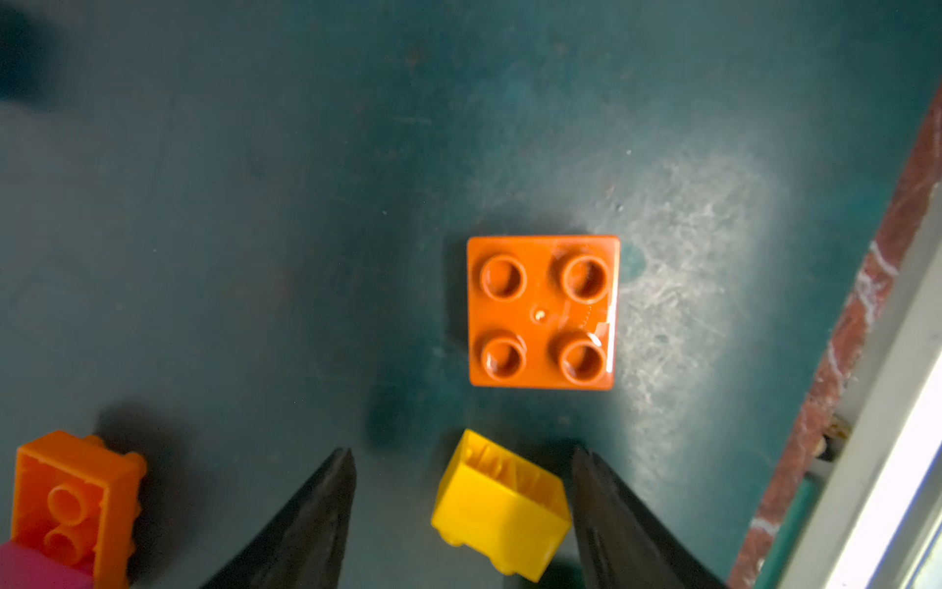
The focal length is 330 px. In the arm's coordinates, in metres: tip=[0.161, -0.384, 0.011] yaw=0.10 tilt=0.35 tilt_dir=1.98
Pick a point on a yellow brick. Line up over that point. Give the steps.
Yellow brick: pixel (501, 509)
Spot straight below the gripper: (466, 472)
Error right in the image ≈ 0.010 m
Error up in the image ≈ 0.002 m
Image right, in the arm's axes = (cos(yaw), sin(yaw)) = (cos(0.10), sin(0.10)) = (0.995, 0.100)
Image up, in the arm's axes = (-sin(yaw), cos(yaw)) = (-0.100, 0.995)
Move = error right × image right + error up × image up = 0.010 × (0.995, 0.100) + 0.002 × (-0.100, 0.995) = (0.010, 0.003) m
Goal = tip + move = (0.161, -0.384) + (0.010, 0.003) = (0.171, -0.381) m
Length of the move = √(0.010² + 0.003²) = 0.010 m
Lined up before moving (within 0.02 m)? 0.010 < 0.02, so yes
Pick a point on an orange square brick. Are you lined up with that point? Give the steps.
Orange square brick: pixel (543, 312)
Spot straight below the gripper: (466, 472)
Error right in the image ≈ 0.019 m
Error up in the image ≈ 0.047 m
Image right, in the arm's axes = (cos(yaw), sin(yaw)) = (cos(0.10), sin(0.10)) = (0.995, 0.100)
Image up, in the arm's axes = (-sin(yaw), cos(yaw)) = (-0.100, 0.995)
Move = error right × image right + error up × image up = 0.019 × (0.995, 0.100) + 0.047 × (-0.100, 0.995) = (0.014, 0.049) m
Goal = tip + move = (0.161, -0.384) + (0.014, 0.049) = (0.175, -0.335) m
Length of the move = √(0.014² + 0.049²) = 0.051 m
Lined up (within 0.02 m)? 0.051 ≥ 0.02, so no
